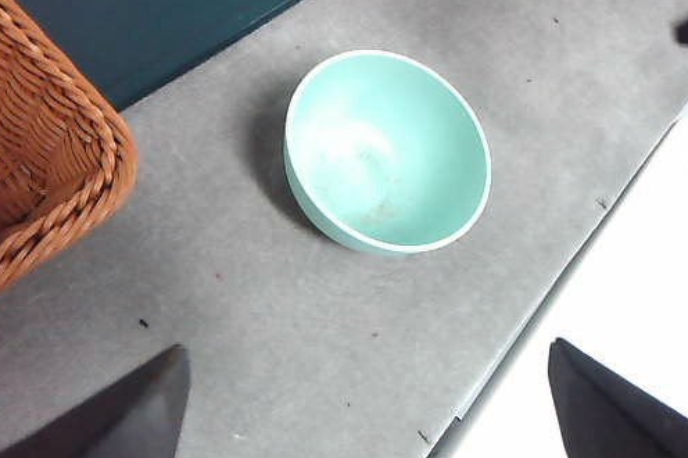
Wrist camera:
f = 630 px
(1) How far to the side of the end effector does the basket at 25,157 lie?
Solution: Taken left-right from the claw, the basket at 25,157 is located 16.7 cm to the left.
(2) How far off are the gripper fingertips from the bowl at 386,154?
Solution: The separation between the fingertips and the bowl at 386,154 measures 28.8 cm.
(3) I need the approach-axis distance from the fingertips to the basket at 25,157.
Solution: For the fingertips to be even with the basket at 25,157, the arm must advance 18.8 cm.
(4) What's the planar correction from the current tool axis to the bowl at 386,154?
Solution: To center the bowl at 386,154 on the tool axis, the gripper moves 0.9 cm to the right and 3.8 cm down.
